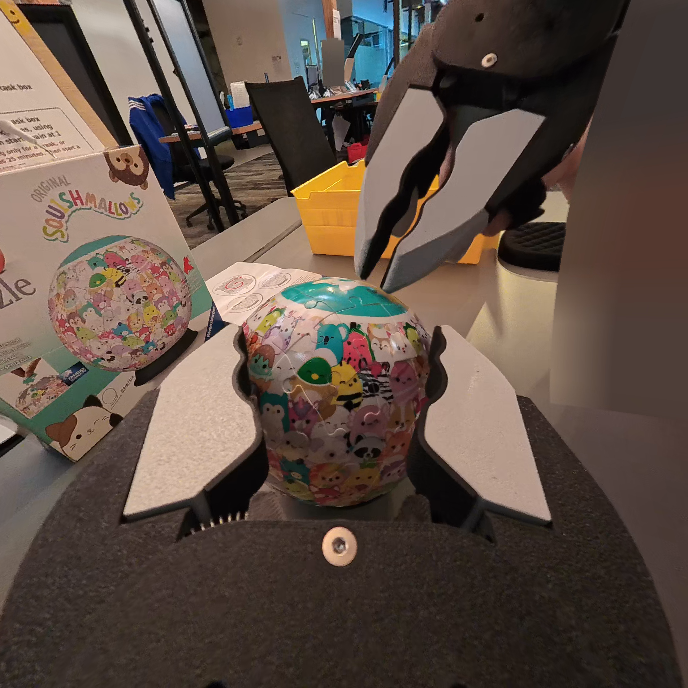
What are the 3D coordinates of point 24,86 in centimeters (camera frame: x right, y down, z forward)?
(-29.4, -23.7, 26.5)

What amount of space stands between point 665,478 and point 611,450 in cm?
2.7

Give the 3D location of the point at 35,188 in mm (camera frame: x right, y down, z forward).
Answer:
(-203, -103, 190)

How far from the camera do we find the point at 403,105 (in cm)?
14.4

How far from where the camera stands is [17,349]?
0.195 meters

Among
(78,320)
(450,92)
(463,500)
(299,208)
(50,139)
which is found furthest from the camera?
(299,208)

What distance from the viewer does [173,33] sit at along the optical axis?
0.677 m

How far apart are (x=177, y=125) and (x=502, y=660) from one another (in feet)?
6.965

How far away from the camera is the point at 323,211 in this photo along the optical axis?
17.20 inches

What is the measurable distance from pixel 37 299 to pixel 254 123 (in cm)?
253.7

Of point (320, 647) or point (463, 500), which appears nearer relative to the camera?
point (320, 647)

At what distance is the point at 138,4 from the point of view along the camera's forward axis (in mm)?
3758

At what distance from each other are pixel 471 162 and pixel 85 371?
0.303m

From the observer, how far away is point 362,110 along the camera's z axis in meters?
4.602

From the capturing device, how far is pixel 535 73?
117 millimetres

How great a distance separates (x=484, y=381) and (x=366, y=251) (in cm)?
8.8

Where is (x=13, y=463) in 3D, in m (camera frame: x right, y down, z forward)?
(-0.279, 0.100, 0.245)

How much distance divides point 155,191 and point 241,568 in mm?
315

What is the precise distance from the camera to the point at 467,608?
0.043 m

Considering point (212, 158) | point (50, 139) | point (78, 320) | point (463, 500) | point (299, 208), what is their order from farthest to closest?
point (212, 158) > point (299, 208) > point (50, 139) > point (78, 320) > point (463, 500)

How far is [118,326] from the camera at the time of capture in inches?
9.89

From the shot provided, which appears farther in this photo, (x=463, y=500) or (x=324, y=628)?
(x=463, y=500)

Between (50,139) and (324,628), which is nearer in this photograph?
(324,628)
